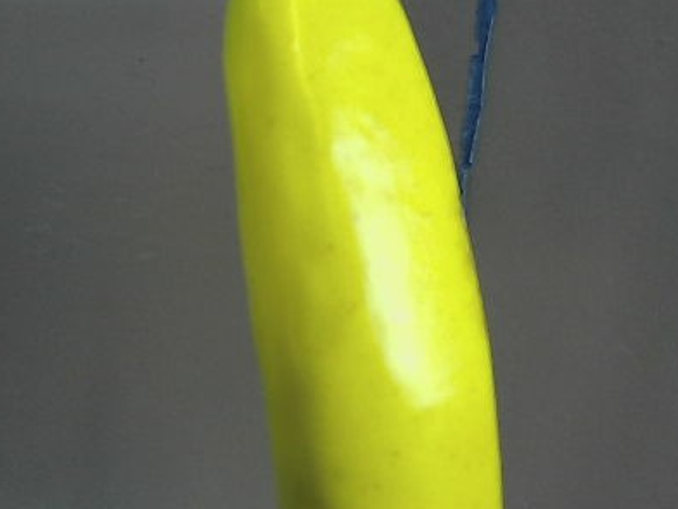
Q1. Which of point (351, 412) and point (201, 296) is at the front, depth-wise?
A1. Point (351, 412)

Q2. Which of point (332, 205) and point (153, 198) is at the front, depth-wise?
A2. Point (332, 205)

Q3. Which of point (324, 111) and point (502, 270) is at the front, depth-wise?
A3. Point (324, 111)

